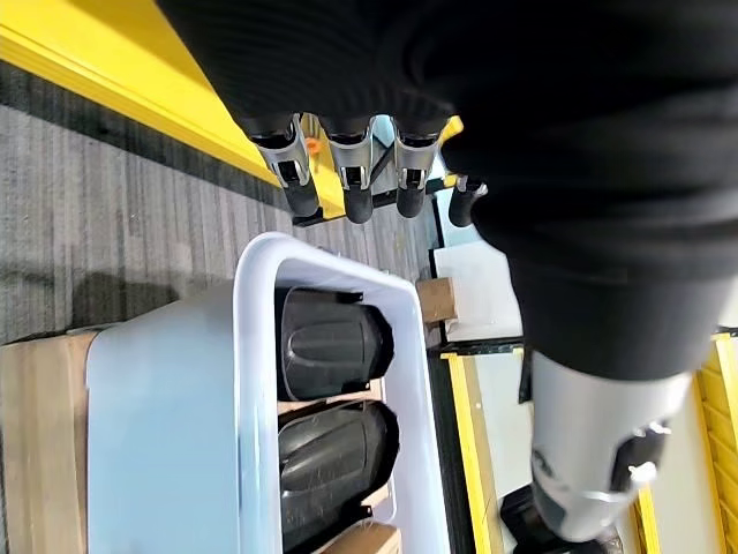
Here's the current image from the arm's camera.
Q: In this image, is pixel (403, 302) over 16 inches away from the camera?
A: Yep
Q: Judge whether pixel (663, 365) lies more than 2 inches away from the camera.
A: Yep
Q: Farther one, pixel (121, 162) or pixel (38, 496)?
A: Pixel (121, 162)
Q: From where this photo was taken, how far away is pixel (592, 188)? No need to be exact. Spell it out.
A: Two inches
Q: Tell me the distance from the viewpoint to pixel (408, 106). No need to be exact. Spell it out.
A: Three inches
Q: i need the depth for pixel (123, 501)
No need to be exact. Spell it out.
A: Thirteen inches
